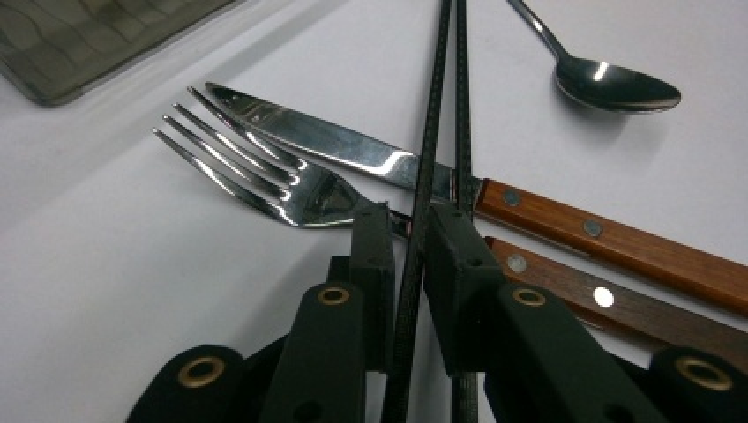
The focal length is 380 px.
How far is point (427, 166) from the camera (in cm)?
13.3
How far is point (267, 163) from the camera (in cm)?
13.4
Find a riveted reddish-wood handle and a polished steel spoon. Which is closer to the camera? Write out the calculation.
Riveted reddish-wood handle: at (708, 277), depth ≈ 11.9 cm
Polished steel spoon: at (609, 87), depth ≈ 15.4 cm
Comparison: 11.9 < 15.4
Answer: riveted reddish-wood handle
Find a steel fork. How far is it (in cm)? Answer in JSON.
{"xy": [297, 191], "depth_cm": 13.0}
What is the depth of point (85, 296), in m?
0.111
